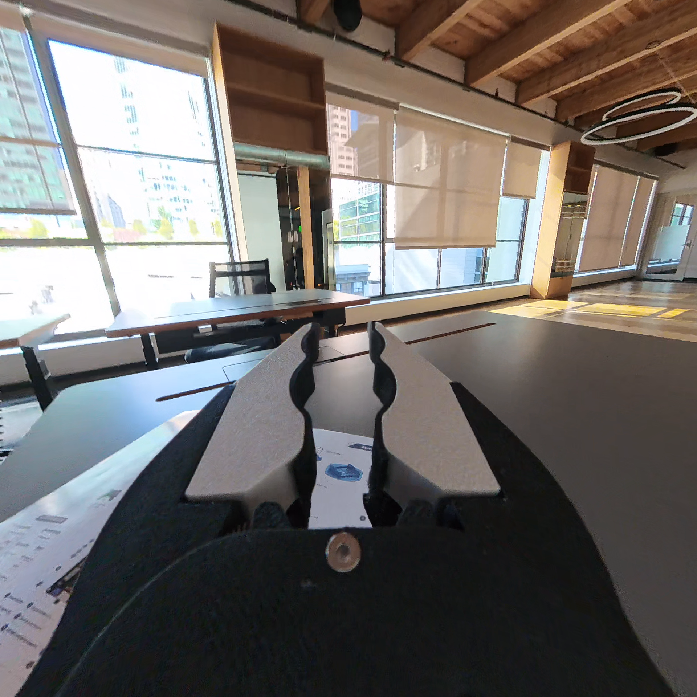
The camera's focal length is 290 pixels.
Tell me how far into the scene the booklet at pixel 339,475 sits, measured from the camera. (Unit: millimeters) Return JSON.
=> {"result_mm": 305}
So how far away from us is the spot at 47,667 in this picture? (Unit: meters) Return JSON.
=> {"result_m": 0.042}
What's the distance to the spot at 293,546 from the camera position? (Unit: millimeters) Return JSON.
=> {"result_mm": 51}
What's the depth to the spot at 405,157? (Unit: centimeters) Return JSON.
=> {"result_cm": 397.0}
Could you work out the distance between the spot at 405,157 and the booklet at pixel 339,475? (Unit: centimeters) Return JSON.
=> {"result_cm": 463.8}
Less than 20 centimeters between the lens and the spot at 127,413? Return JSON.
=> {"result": false}
